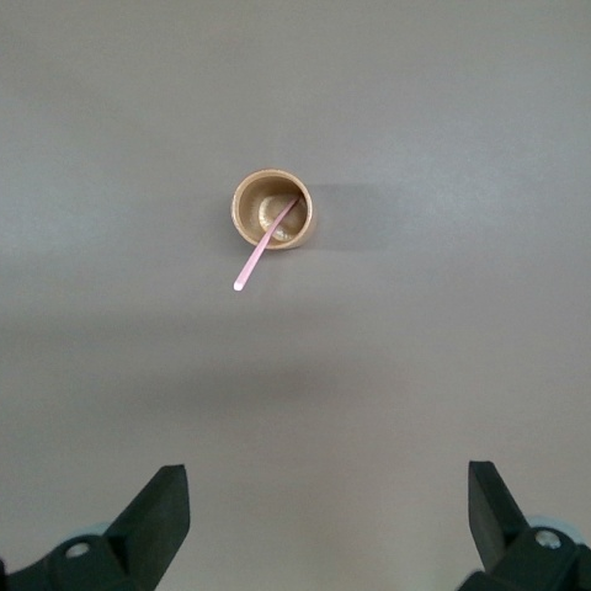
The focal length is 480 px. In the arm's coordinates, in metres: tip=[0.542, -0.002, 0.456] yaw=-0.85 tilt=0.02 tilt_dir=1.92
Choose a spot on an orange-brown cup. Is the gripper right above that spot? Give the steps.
Orange-brown cup: at (267, 190)
Spot straight below the gripper: (356, 306)
Offset right in the image ≈ -0.100 m
Offset up in the image ≈ 0.142 m
Image right, in the arm's axes = (cos(yaw), sin(yaw)) = (cos(-0.85), sin(-0.85)) = (0.660, -0.751)
Image up, in the arm's axes = (-sin(yaw), cos(yaw)) = (0.751, 0.660)
Move = offset right * image right + offset up * image up = -0.100 * (0.660, -0.751) + 0.142 * (0.751, 0.660) = (0.041, 0.169) m
Target = tip + move = (0.542, -0.002) + (0.041, 0.169) = (0.583, 0.167) m
Distance to move = sqrt(0.041^2 + 0.169^2) = 0.174 m
Lined up (within 0.02 m)? 0.174 >= 0.02, so no
